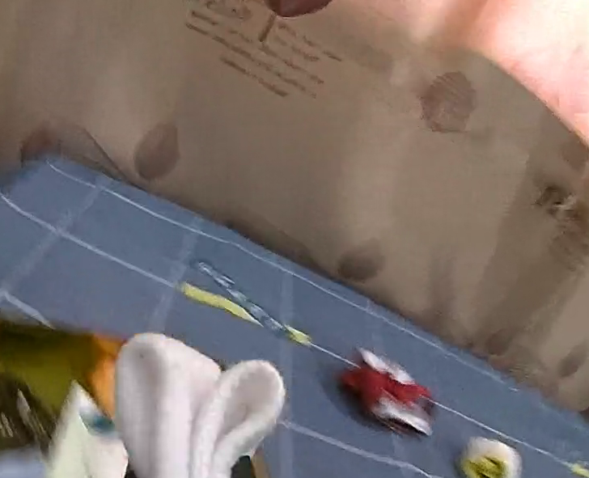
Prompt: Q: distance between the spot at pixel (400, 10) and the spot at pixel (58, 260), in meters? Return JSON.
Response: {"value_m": 0.445}

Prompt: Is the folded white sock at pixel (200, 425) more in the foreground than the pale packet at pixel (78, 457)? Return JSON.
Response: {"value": true}

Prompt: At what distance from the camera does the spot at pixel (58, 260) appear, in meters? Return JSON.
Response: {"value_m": 0.406}

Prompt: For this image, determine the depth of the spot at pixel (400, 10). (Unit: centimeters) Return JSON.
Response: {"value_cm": 51.1}

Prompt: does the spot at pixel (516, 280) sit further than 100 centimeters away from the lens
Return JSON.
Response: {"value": false}

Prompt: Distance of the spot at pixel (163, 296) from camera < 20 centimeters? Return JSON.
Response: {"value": false}

